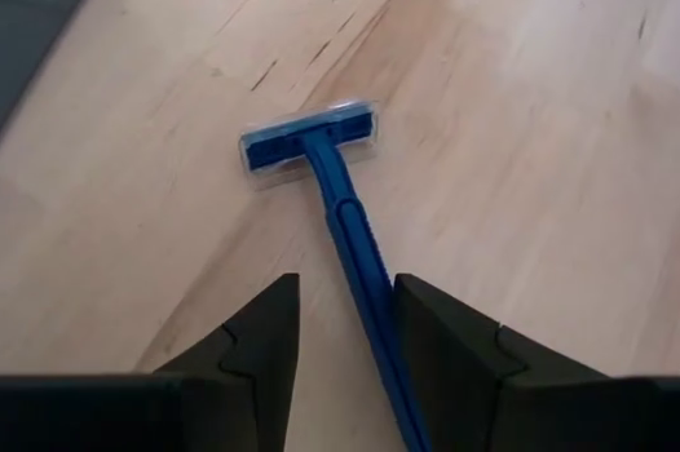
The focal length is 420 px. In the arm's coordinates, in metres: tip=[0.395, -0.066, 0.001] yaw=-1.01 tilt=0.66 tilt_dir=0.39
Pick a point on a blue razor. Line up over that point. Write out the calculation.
Blue razor: at (339, 199)
Spot straight below the gripper: (349, 296)
Gap right in the picture ≈ -0.005 m
Gap up in the picture ≈ 0.022 m
Picture right, in the arm's axes = (cos(yaw), sin(yaw)) = (cos(-1.01), sin(-1.01)) = (0.532, -0.847)
Picture up, in the arm's axes = (-sin(yaw), cos(yaw)) = (0.847, 0.532)
Move = gap right × picture right + gap up × picture up = -0.005 × (0.532, -0.847) + 0.022 × (0.847, 0.532) = (0.016, 0.016) m
Goal = tip + move = (0.395, -0.066) + (0.016, 0.016) = (0.411, -0.050) m
Length of the move = √(0.016² + 0.016²) = 0.023 m
Lined up already (within 0.02 m)? 0.023 ≥ 0.02, so no
